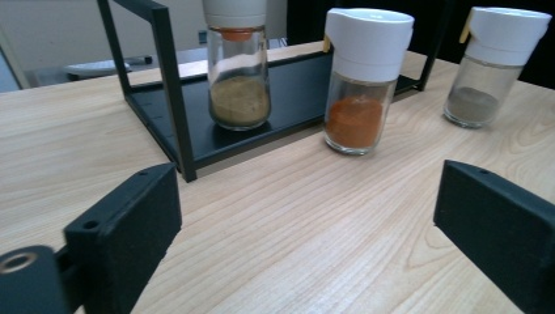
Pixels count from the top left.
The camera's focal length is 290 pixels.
Q: Which has the larger distance to the camera, the spot at (x=296, y=21) or the spot at (x=369, y=267)?
A: the spot at (x=296, y=21)
Q: Which has the larger distance to the camera, the spot at (x=410, y=117) or the spot at (x=398, y=291)?
A: the spot at (x=410, y=117)
Q: Which has the larger distance to the camera, the spot at (x=296, y=253) or the spot at (x=271, y=109)?
A: the spot at (x=271, y=109)
Q: For the log: distance between the spot at (x=410, y=117) and the spot at (x=271, y=109), in cm?
A: approx. 19.1 centimeters
Q: Measure how far the spot at (x=296, y=253) and the spot at (x=296, y=21) are from each other. Measure in cm.
A: approx. 149.9 centimeters
